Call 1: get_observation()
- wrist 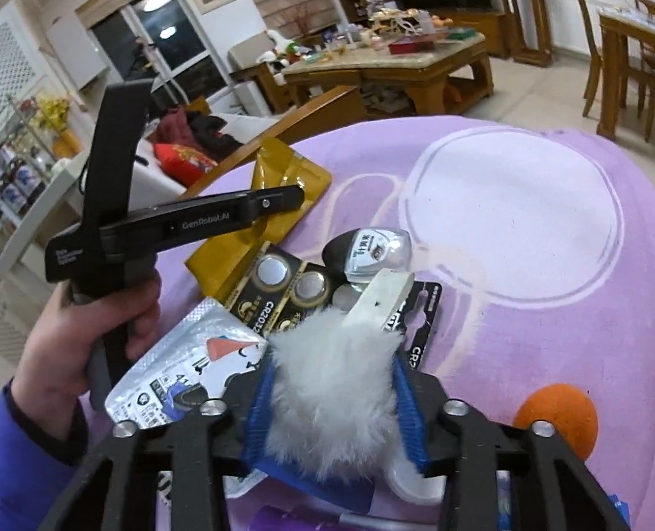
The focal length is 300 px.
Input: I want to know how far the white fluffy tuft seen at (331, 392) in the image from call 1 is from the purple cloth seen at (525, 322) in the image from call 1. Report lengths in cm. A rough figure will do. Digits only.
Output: 12
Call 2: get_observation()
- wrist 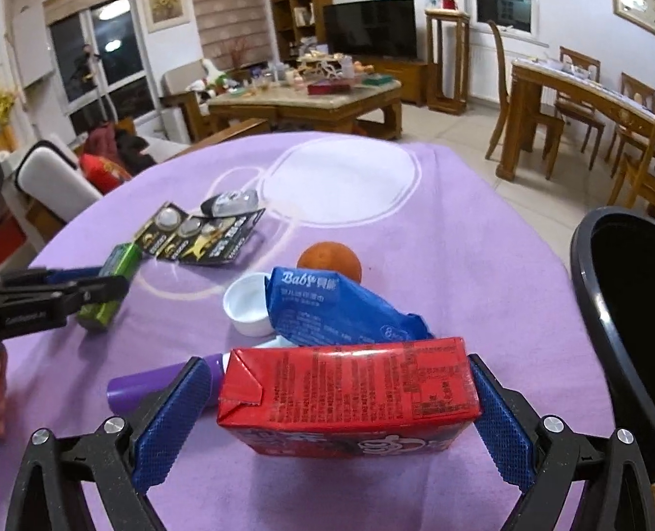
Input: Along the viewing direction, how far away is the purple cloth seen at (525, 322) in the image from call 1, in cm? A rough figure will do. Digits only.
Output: 14
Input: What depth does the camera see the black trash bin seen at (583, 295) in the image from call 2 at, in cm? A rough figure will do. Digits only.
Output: 15
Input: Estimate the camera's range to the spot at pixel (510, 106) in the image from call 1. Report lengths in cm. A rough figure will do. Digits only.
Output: 150
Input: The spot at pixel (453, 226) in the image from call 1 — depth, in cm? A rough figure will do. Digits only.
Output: 20
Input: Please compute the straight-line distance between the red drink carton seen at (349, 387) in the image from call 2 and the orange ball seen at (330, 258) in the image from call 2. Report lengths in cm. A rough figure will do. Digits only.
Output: 8
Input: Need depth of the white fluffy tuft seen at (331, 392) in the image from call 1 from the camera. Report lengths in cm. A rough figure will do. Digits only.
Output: 10
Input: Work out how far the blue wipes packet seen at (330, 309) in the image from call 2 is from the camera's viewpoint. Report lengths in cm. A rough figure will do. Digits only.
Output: 12
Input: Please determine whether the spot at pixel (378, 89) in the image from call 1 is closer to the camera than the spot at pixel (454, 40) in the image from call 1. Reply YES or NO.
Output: NO
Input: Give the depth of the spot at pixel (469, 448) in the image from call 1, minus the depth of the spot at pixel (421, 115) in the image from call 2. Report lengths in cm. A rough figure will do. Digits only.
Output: -247
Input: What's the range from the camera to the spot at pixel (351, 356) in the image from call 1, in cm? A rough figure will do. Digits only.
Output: 11
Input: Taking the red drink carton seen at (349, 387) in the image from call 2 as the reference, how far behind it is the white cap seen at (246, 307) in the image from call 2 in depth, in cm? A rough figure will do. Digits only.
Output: 8
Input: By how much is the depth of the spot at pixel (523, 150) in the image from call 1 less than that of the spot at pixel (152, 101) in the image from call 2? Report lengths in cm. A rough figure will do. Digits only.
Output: 244
